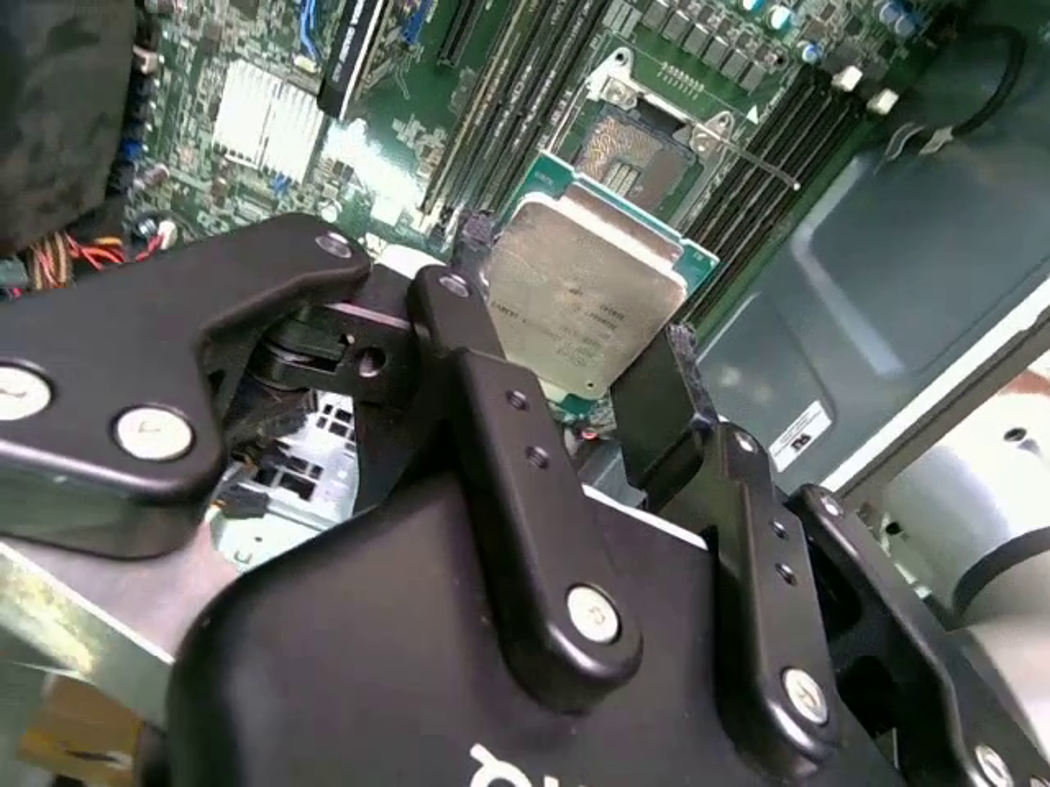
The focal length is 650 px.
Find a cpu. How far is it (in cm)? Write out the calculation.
Pixel: (583, 302)
Opposite edges: (495, 233), (655, 334)
Size in the image = sqrt((655 - 495)**2 + (334 - 233)**2) = 189 px
True size ~ 4.3 cm
Depth = focal length * true size / size in the image = 650 * 4.3 / 189 = 14.8 cm
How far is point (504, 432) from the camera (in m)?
0.082
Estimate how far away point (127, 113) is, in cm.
30.1
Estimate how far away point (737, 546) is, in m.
0.093
